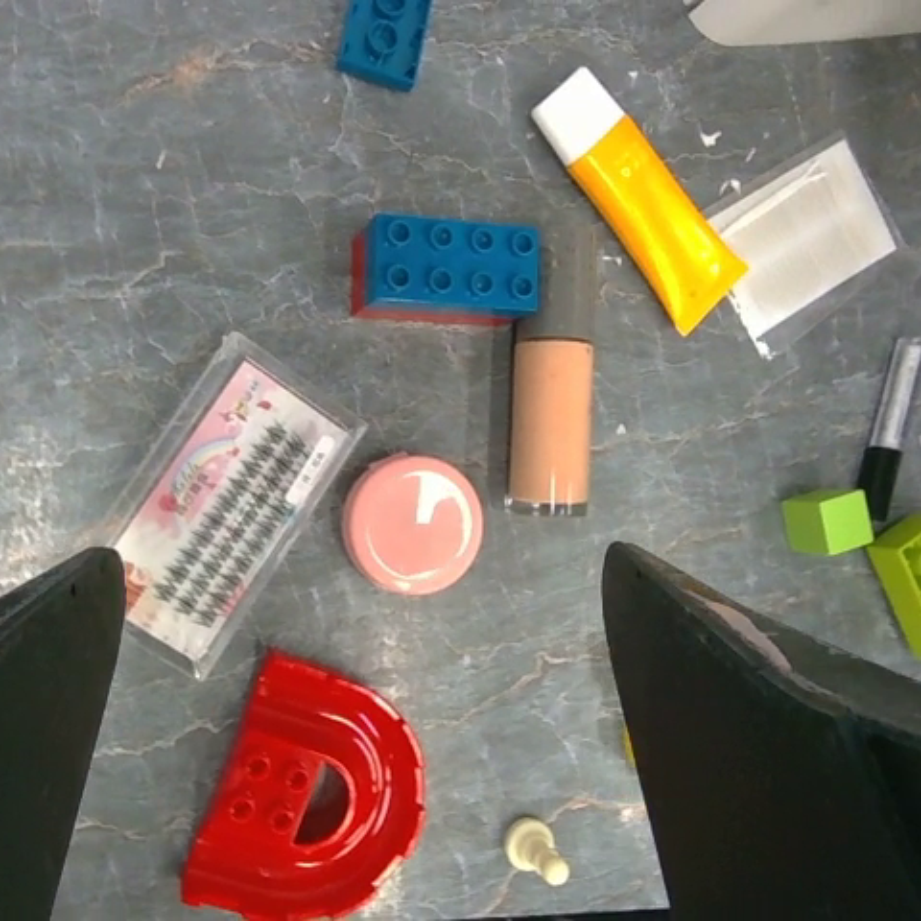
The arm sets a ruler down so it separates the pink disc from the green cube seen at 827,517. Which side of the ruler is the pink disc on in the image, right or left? Left
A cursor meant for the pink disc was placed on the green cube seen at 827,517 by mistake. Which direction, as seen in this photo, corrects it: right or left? Left
